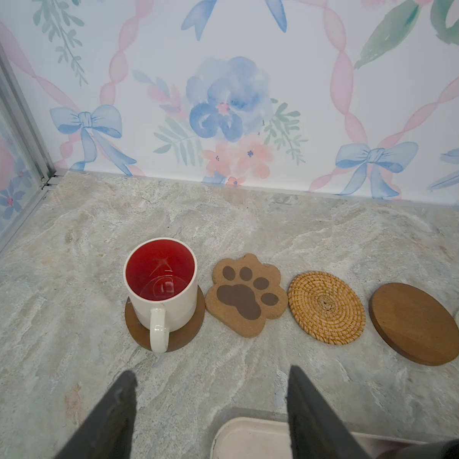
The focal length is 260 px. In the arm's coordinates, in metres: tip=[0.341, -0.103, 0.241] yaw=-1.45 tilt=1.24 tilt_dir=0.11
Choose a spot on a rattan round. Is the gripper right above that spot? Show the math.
Rattan round: at (327, 306)
Where the gripper would land: below the picture
Offset right in the picture ≈ 0.183 m
Offset up in the picture ≈ 0.157 m
Picture right, in the arm's axes = (cos(yaw), sin(yaw)) = (cos(-1.45), sin(-1.45)) = (0.121, -0.993)
Picture up, in the arm's axes = (-sin(yaw), cos(yaw)) = (0.993, 0.121)
Move = offset right × picture right + offset up × picture up = 0.183 × (0.121, -0.993) + 0.157 × (0.993, 0.121) = (0.178, -0.163) m
Goal = tip + move = (0.341, -0.103) + (0.178, -0.163) = (0.519, -0.266) m
Distance to move = √(0.178² + (-0.163)²) = 0.241 m
Lined up (within 0.02 m)? 0.241 ≥ 0.02, so no
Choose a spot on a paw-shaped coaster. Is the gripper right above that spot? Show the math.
Paw-shaped coaster: at (244, 295)
Where the gripper would land: below the picture
Offset right in the picture ≈ 0.066 m
Offset up in the picture ≈ 0.170 m
Picture right, in the arm's axes = (cos(yaw), sin(yaw)) = (cos(-1.45), sin(-1.45)) = (0.121, -0.993)
Picture up, in the arm's axes = (-sin(yaw), cos(yaw)) = (0.993, 0.121)
Move = offset right × picture right + offset up × picture up = 0.066 × (0.121, -0.993) + 0.170 × (0.993, 0.121) = (0.177, -0.045) m
Goal = tip + move = (0.341, -0.103) + (0.177, -0.045) = (0.518, -0.148) m
Distance to move = √(0.177² + (-0.045)²) = 0.183 m
Lined up (within 0.02 m)? 0.183 ≥ 0.02, so no
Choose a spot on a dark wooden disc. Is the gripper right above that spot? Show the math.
Dark wooden disc: at (137, 328)
Where the gripper would land: below the picture
Offset right in the picture ≈ -0.078 m
Offset up in the picture ≈ 0.121 m
Picture right, in the arm's axes = (cos(yaw), sin(yaw)) = (cos(-1.45), sin(-1.45)) = (0.121, -0.993)
Picture up, in the arm's axes = (-sin(yaw), cos(yaw)) = (0.993, 0.121)
Move = offset right × picture right + offset up × picture up = -0.078 × (0.121, -0.993) + 0.121 × (0.993, 0.121) = (0.111, 0.092) m
Goal = tip + move = (0.341, -0.103) + (0.111, 0.092) = (0.452, -0.011) m
Distance to move = √(0.111² + 0.092²) = 0.144 m
Lined up (within 0.02 m)? 0.144 ≥ 0.02, so no
